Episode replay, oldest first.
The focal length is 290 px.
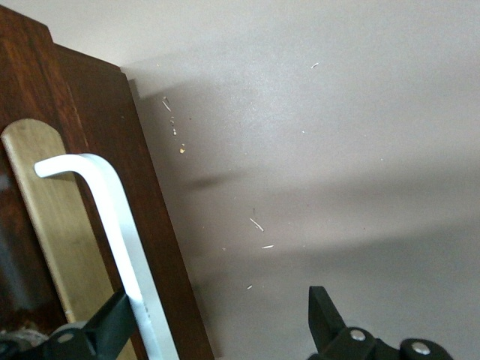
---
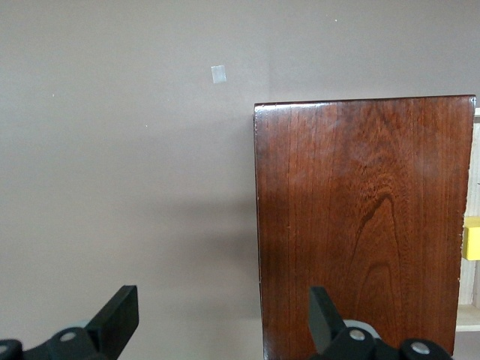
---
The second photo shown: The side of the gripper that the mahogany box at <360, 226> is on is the right.
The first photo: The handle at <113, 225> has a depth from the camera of 13.5 centimeters.
